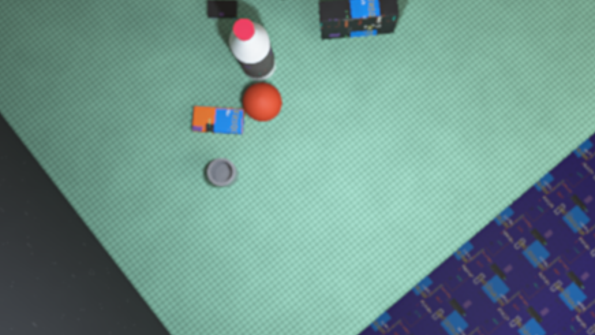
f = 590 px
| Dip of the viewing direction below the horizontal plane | 82° |
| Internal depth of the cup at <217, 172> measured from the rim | 0.035 metres |
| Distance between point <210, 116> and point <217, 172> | 0.097 metres |
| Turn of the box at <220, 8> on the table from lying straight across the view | 0° |
